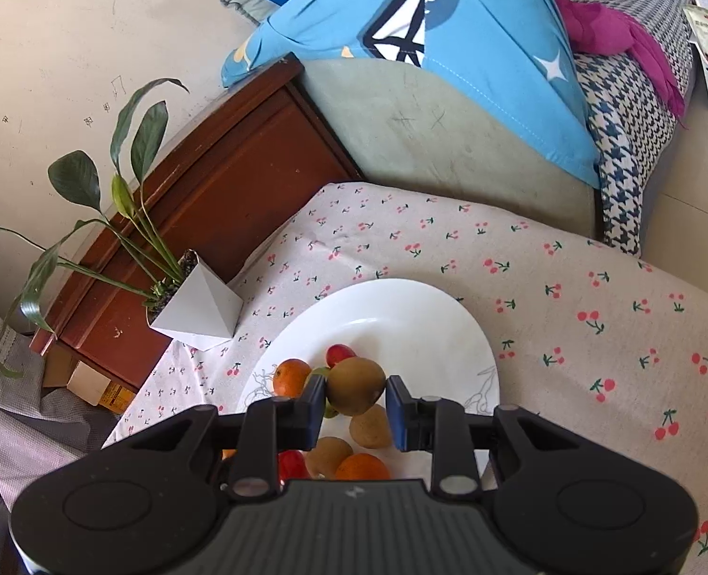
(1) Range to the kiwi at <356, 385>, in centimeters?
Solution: Estimated at 13.8 cm.
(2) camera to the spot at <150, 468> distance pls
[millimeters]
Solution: Somewhere near 54 mm.
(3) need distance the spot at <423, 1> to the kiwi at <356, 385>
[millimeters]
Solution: Just about 244 mm.
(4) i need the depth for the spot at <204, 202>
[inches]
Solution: The depth is 15.4 in.
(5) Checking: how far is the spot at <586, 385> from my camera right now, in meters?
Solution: About 0.154 m.
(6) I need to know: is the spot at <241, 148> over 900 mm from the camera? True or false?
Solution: false
